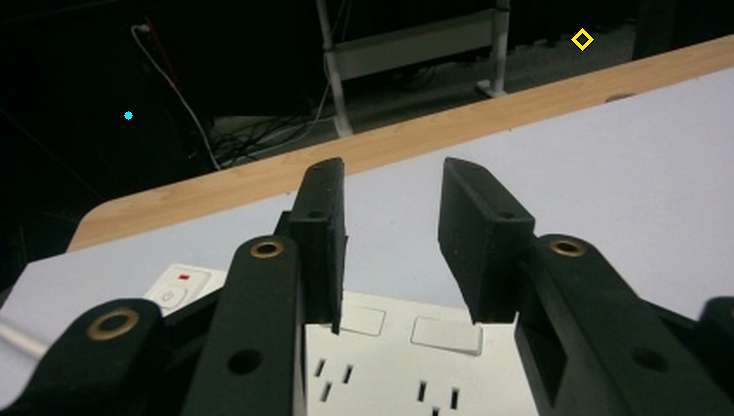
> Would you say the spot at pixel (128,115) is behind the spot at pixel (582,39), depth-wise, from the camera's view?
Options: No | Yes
No
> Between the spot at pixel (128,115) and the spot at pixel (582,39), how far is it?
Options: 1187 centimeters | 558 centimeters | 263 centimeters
263 centimeters
